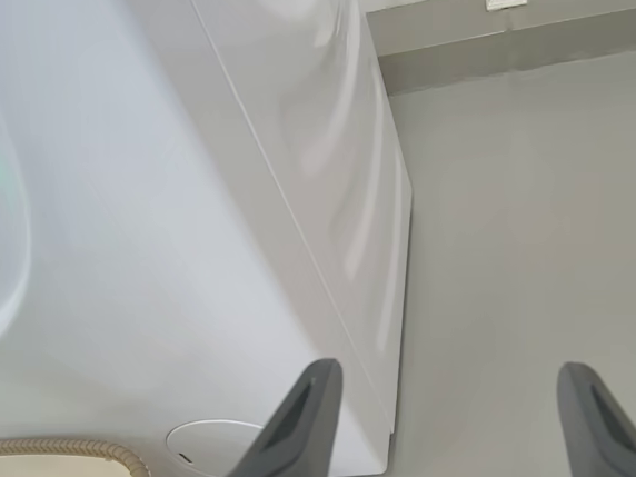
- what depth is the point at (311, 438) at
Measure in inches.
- Approximately 3.4 in.
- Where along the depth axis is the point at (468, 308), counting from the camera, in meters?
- 0.554 m or so.
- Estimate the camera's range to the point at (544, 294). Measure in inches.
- It's about 20.9 in away.
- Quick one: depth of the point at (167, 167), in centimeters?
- About 26.0 cm.
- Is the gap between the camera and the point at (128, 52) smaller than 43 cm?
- Yes.
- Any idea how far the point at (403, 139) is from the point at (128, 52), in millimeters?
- Looks like 677 mm.
